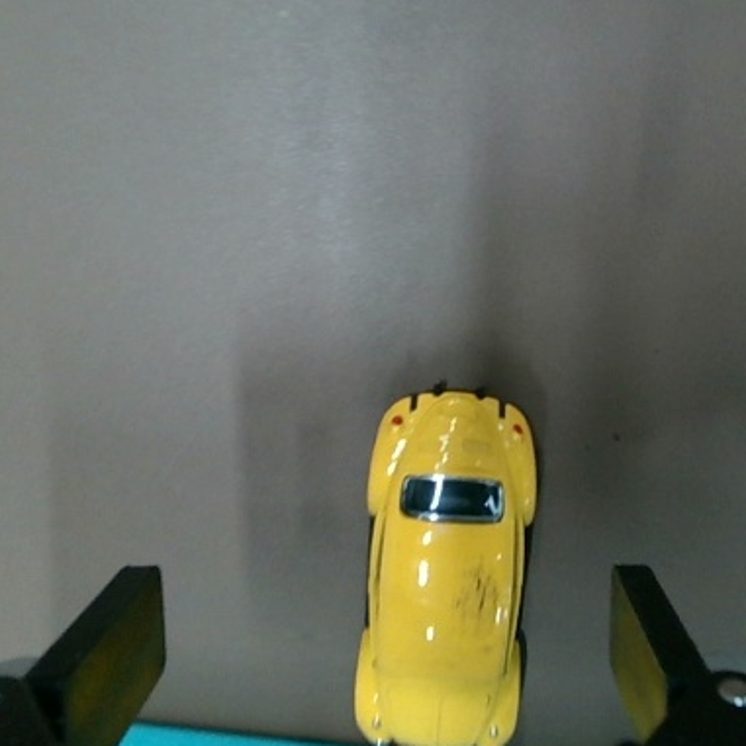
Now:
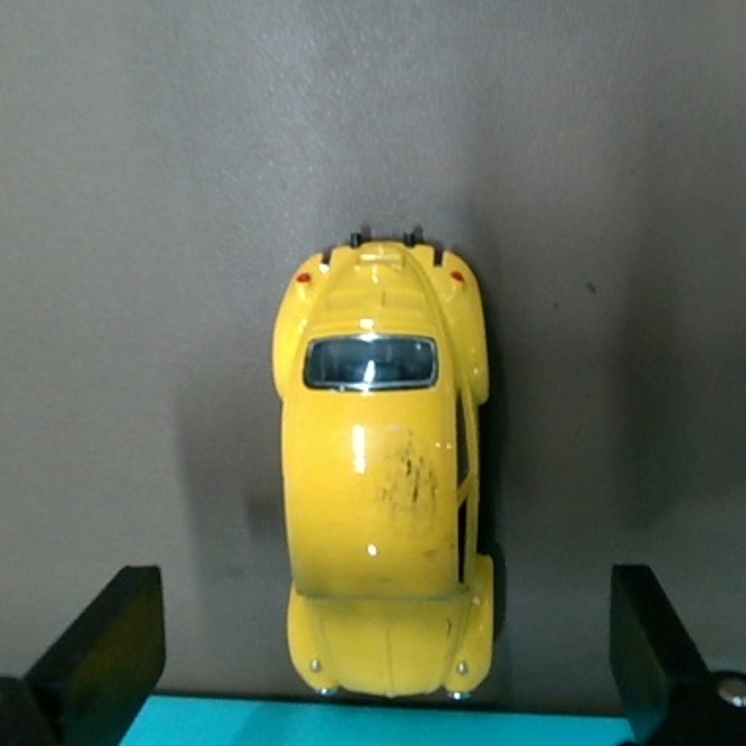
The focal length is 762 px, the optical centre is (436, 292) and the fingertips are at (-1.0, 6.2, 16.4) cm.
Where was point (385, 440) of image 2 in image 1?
[462, 561]
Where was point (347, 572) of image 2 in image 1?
[419, 658]
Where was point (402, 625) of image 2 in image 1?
[452, 698]
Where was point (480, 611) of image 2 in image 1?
[510, 686]
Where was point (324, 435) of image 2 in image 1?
[413, 554]
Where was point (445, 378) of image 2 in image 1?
[508, 514]
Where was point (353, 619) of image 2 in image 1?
[414, 691]
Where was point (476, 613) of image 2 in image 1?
[508, 688]
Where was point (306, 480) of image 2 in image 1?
[395, 587]
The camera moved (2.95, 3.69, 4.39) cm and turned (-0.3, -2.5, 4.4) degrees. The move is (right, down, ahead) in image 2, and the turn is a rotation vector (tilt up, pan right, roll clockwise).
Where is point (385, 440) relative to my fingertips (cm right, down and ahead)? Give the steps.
Same point in image 1: (462, 561)
Lens distortion: small
Without the rotation = (462, 561) rotated by (0.3, 2.5, -4.4) degrees = (516, 553)
Shift in x = 516 - 385 = 131 px
Pixels from centre = 516 - 436 = 80 px
Depth = (focal length × move right - pixels from centre × move ahead) / shift = (762 × 2.95 - 80 × 4.39) / 131 = (2247.9 - 351.2) / 131 = 1896.7 / 131 = 14.5 cm
Right of the camera = (x - centre x) × depth / focal length = (385 - 436) × 14.5 / 762 = -1.0 cm
Down from the camera = (y - centre y) × depth / focal length = (440 - 292) × 14.5 / 762 = 2.8 cm
Offset = (right, down, depth) - fingertips = (-1.0, 2.8, 14.5) - (-1.0, 6.2, 16.4) = (0.0, -3.4, -1.9) cm
Would closing now pinch that exact spot? no
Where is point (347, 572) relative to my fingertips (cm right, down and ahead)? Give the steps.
Same point in image 1: (419, 658)
Lens distortion: small
Without the rotation = (419, 658) rotated by (0.3, 2.5, -4.4) degrees = (480, 652)
Shift in x = 480 - 347 = 133 px
Pixels from centre = 480 - 436 = 44 px
Depth = (focal length × move right - pixels from centre × move ahead) / shift = (762 × 2.95 - 44 × 4.39) / 133 = (2247.9 - 193.16) / 133 = 2054.74 / 133 = 15.4 cm
Right of the camera = (x - centre x) × depth / focal length = (347 - 436) × 15.4 / 762 = -1.8 cm
Down from the camera = (y - centre y) × depth / focal length = (572 - 292) × 15.4 / 762 = 5.7 cm
Offset = (right, down, depth) - fingertips = (-1.8, 5.7, 15.4) - (-1.0, 6.2, 16.4) = (-0.8, -0.5, -1.0) cm
Would closing now pinch that exact spot? yes
